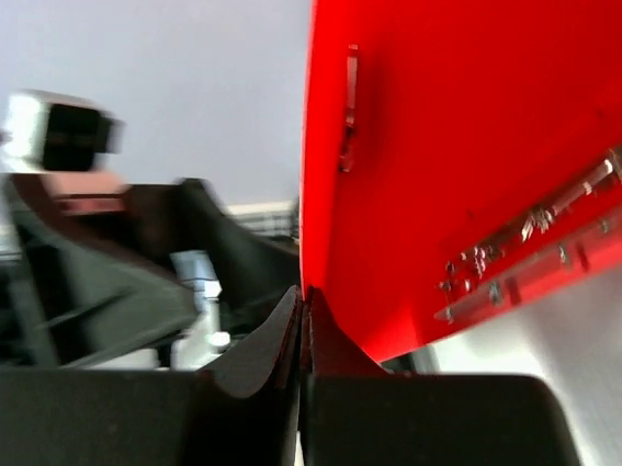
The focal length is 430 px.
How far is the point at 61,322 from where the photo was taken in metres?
0.201

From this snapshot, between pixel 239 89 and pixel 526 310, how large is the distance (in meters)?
0.468

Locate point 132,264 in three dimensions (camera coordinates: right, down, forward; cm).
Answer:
(-7.8, 1.4, 19.0)

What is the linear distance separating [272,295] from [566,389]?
0.539 feet

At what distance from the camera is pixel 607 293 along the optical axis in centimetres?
13.6

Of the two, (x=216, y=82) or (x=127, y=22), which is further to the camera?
(x=216, y=82)

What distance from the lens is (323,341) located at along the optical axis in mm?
93

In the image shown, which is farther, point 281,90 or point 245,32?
point 281,90

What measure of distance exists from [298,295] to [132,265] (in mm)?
93

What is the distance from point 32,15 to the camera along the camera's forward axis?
44.2 cm

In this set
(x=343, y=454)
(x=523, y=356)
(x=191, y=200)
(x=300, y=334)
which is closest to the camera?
(x=343, y=454)

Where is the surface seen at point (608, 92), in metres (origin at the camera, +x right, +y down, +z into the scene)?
(0.090, -0.042, 0.127)

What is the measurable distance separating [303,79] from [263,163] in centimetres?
15.7

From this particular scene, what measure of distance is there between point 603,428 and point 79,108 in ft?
0.990

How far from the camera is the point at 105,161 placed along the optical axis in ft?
1.965

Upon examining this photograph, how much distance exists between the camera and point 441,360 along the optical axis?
27.5 cm

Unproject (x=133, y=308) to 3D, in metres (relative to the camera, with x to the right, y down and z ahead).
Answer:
(-0.078, 0.033, 0.189)

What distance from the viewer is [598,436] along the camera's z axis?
0.471ft

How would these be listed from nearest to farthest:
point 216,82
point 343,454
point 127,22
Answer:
point 343,454 < point 127,22 < point 216,82

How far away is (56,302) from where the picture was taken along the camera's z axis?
0.671 ft

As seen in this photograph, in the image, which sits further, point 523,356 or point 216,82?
point 216,82

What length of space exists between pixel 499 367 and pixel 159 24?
47.0cm

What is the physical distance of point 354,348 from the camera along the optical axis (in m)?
0.090
